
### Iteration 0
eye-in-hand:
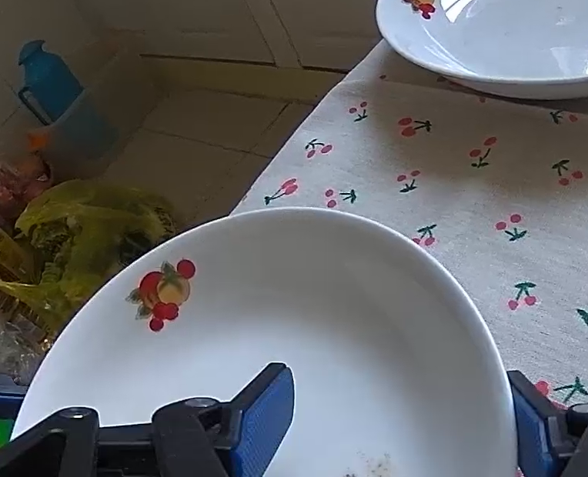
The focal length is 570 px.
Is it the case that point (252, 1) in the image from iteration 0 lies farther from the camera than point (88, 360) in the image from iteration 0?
yes
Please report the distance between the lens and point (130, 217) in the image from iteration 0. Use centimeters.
107.8 centimetres

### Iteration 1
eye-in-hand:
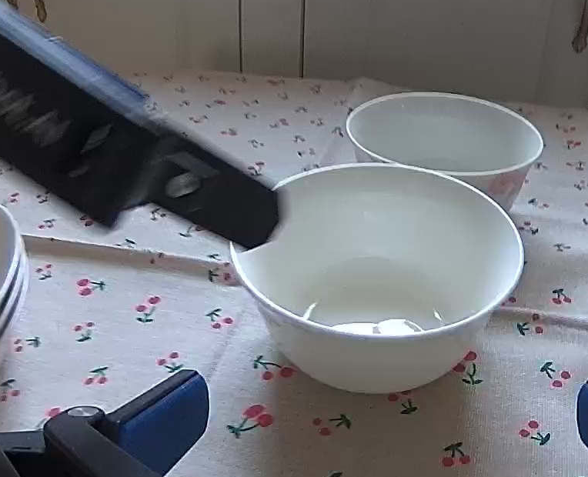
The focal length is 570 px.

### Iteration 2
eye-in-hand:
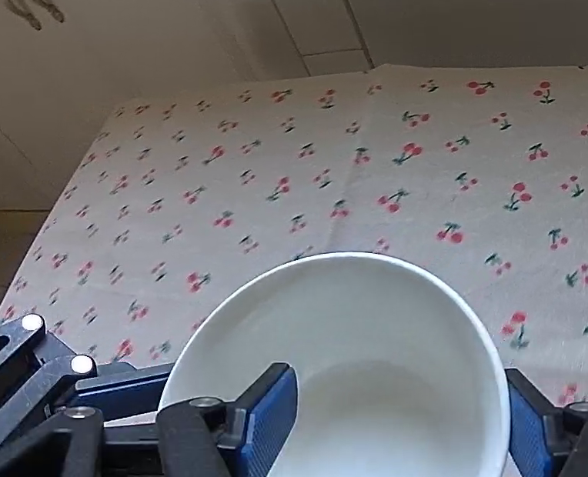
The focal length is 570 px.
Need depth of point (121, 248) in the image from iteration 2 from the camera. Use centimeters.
40.1 centimetres
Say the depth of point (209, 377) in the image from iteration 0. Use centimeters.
19.0 centimetres

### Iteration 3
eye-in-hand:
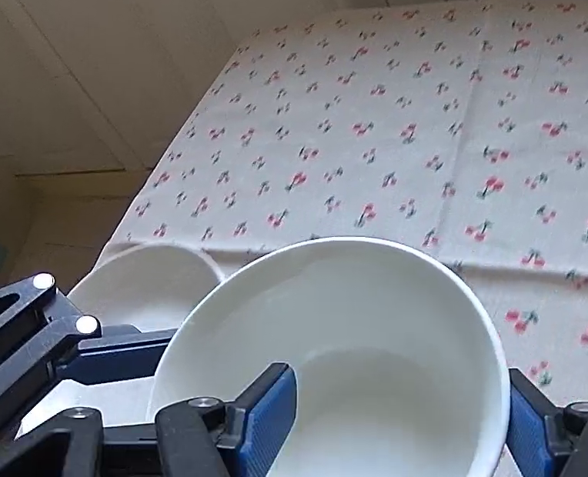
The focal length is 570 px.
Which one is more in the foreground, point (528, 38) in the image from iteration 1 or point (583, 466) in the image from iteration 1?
point (583, 466) in the image from iteration 1

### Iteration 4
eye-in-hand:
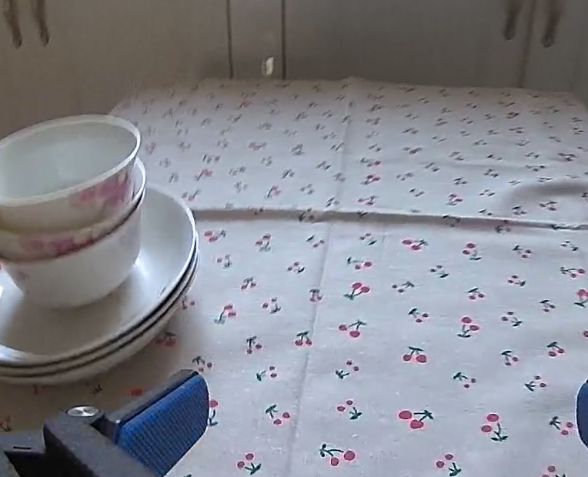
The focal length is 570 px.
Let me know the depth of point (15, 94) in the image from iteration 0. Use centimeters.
148.9 centimetres
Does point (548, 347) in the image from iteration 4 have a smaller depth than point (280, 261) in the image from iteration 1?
no
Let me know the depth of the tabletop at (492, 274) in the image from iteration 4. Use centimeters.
37.9 centimetres
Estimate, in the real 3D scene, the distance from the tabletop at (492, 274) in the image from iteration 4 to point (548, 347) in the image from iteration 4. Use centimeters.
7.6 centimetres
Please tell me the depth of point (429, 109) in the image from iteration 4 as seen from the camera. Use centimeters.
60.8 centimetres
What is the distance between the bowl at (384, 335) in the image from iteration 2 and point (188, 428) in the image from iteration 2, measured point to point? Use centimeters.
8.3 centimetres
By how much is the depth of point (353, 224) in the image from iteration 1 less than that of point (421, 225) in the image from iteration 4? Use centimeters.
16.8 centimetres
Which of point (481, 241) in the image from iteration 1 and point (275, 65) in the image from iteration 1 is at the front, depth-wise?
point (481, 241) in the image from iteration 1
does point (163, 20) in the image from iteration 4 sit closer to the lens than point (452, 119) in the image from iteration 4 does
no
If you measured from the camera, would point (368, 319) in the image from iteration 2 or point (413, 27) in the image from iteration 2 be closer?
point (368, 319) in the image from iteration 2
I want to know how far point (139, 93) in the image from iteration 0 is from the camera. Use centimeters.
156.2 centimetres
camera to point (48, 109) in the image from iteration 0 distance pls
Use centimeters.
142.5 centimetres
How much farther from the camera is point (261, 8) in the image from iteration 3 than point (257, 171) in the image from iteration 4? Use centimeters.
33.8 centimetres
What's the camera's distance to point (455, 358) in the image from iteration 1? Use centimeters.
20.1 centimetres
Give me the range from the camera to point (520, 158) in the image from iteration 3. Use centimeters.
35.9 centimetres
